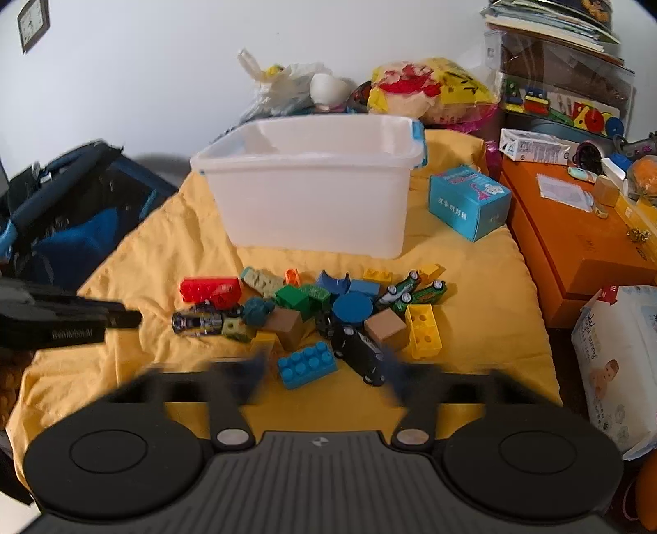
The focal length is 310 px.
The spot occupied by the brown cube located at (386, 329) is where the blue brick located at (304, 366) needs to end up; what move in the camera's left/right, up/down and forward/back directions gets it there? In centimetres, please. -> Right by 6.7 cm, up by 2.8 cm and forward by 1.0 cm.
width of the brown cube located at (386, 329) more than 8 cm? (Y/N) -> N.
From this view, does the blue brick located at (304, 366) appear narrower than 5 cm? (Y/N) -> Y.
